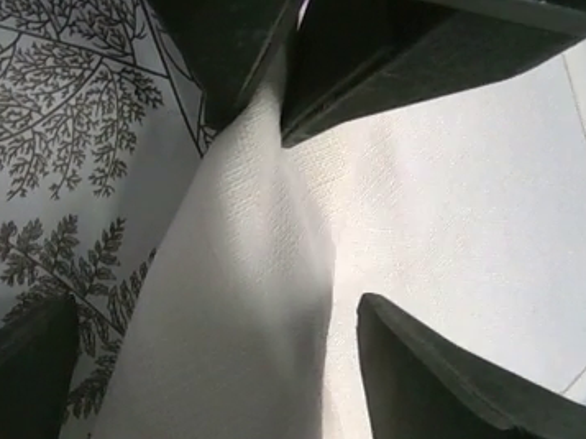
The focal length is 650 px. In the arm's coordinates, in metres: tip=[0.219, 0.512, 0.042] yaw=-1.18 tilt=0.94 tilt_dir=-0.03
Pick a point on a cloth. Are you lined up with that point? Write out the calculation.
Cloth: at (480, 207)
Going straight down, the gripper lands at: (214, 310)
Offset right in the image ≈ 0.115 m
Offset up in the image ≈ 0.023 m
Image right, in the arm's axes = (cos(yaw), sin(yaw)) = (cos(-1.18), sin(-1.18)) = (0.381, -0.925)
Image up, in the arm's axes = (-sin(yaw), cos(yaw)) = (0.925, 0.381)
Move = offset right × image right + offset up × image up = 0.115 × (0.381, -0.925) + 0.023 × (0.925, 0.381) = (0.065, -0.098) m
Goal = tip + move = (0.219, 0.512) + (0.065, -0.098) = (0.284, 0.414) m
Length of the move = √(0.065² + (-0.098)²) = 0.118 m
Lined up (within 0.02 m)? 0.118 ≥ 0.02, so no
